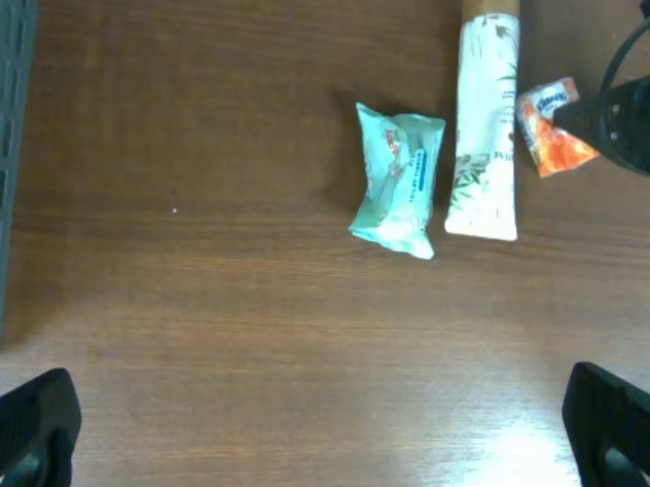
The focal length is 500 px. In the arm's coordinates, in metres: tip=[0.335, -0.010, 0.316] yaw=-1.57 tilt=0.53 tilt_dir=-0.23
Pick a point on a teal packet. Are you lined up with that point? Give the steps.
Teal packet: pixel (403, 137)
Spot straight below the gripper: (272, 280)
Gap right in the picture ≈ 0.101 m
Gap up in the picture ≈ 0.119 m
Picture right, in the arm's axes = (cos(yaw), sin(yaw)) = (cos(-1.57), sin(-1.57)) = (0.001, -1.000)
Picture up, in the arm's axes = (-sin(yaw), cos(yaw)) = (1.000, 0.001)
Move = gap right * picture right + gap up * picture up = 0.101 * (0.001, -1.000) + 0.119 * (1.000, 0.001) = (0.119, -0.101) m
New position = tip + move = (0.335, -0.010) + (0.119, -0.101) = (0.454, -0.111) m
Distance to move = sqrt(0.119^2 + (-0.101)^2) = 0.156 m
Lined up (within 0.02 m)? 0.156 >= 0.02, so no
